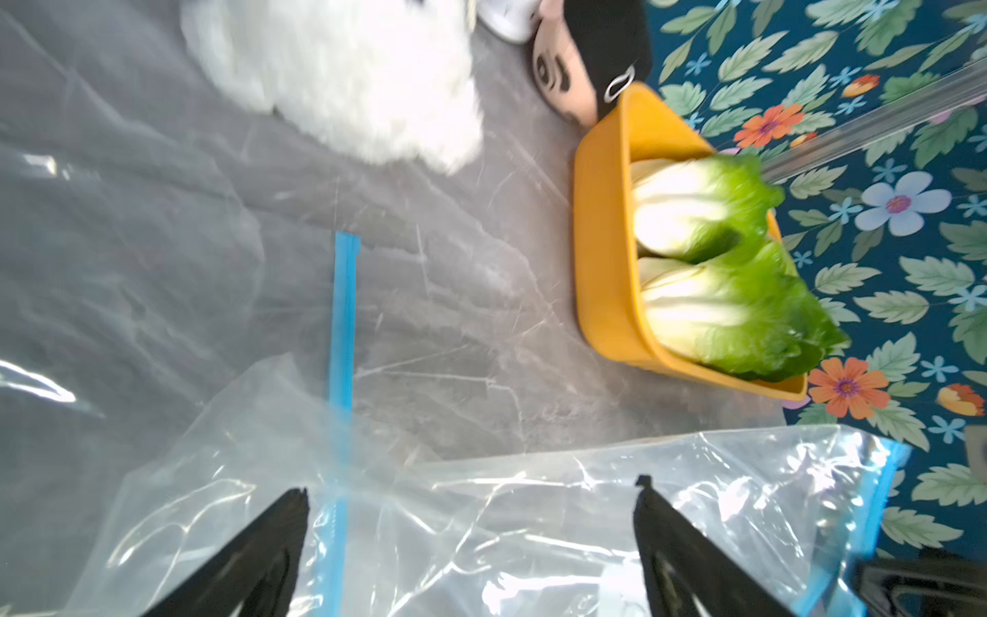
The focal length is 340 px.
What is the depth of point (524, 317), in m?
0.276
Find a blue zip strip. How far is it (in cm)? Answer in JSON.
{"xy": [347, 242], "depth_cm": 20.8}
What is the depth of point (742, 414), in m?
0.462
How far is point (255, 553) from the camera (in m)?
0.072
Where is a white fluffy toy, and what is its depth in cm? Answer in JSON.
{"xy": [361, 69], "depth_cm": 16.3}
